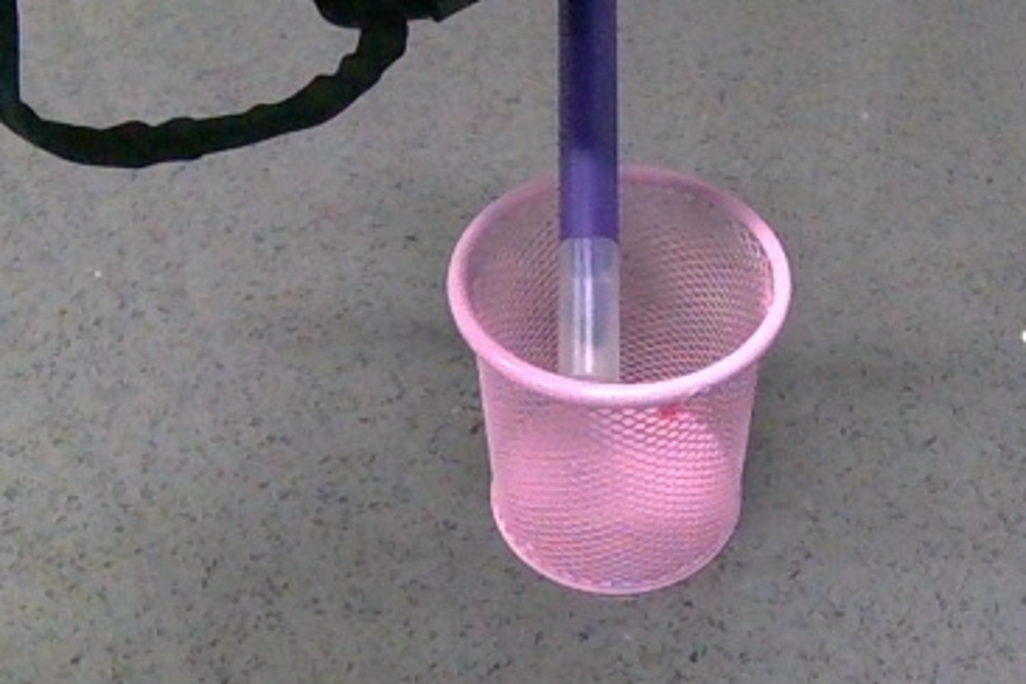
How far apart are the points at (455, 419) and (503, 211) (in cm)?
9.5
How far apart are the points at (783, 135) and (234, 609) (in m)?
0.312
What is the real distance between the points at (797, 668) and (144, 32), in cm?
45.6
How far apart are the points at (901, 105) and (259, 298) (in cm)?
30.2
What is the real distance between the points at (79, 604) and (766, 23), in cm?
41.9
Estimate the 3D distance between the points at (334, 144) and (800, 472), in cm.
26.3
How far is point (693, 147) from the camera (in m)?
0.488
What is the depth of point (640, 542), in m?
0.325
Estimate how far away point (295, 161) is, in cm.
47.9
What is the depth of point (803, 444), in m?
0.380
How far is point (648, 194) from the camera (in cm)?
31.9
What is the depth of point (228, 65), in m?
0.527
